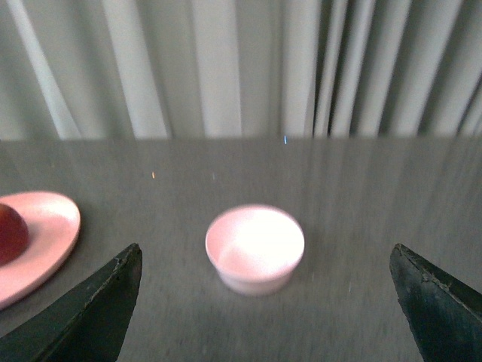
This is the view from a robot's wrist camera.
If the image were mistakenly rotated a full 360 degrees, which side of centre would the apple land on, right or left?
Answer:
Left.
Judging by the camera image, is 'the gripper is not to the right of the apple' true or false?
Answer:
False.
